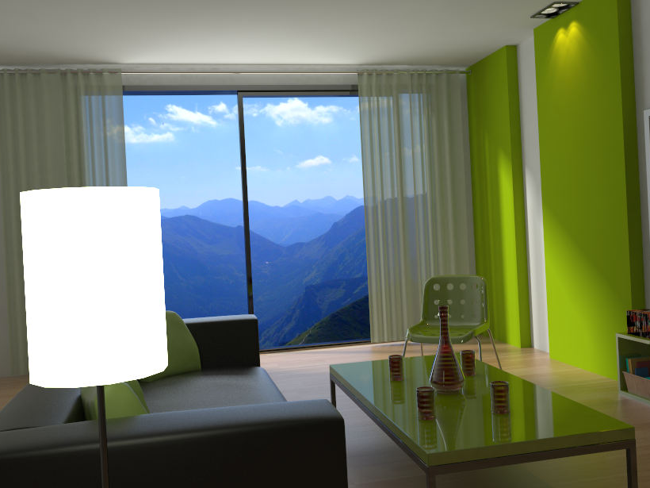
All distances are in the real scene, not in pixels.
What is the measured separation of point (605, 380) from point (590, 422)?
7.50 ft

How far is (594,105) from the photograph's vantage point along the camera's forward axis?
4769 millimetres

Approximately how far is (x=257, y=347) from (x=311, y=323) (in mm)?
8694

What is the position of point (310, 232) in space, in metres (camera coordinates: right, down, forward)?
(-0.26, -0.22, 12.81)

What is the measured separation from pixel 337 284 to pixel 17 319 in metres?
7.37

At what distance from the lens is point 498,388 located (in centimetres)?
284

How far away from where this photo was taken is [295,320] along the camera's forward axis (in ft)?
42.1

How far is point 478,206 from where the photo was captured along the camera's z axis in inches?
267

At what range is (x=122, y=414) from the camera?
6.80 ft

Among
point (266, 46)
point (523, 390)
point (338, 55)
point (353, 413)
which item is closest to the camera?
point (523, 390)

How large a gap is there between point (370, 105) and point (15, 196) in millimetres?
3222

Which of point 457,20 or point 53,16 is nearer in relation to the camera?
point 53,16

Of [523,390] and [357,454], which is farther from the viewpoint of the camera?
[357,454]

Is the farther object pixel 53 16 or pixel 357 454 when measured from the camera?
pixel 53 16

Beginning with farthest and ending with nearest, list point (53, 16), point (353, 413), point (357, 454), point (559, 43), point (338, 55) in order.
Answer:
point (338, 55)
point (559, 43)
point (53, 16)
point (353, 413)
point (357, 454)

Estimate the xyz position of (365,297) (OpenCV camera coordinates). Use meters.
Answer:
(0.74, 0.98, 12.76)

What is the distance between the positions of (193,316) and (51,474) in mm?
10870

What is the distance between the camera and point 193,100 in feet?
40.8

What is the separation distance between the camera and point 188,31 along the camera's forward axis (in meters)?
5.21

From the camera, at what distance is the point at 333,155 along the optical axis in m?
12.7

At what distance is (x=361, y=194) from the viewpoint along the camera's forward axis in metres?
12.7

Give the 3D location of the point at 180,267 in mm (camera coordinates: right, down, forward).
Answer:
(-2529, 414, 12418)

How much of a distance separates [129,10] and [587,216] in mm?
3451
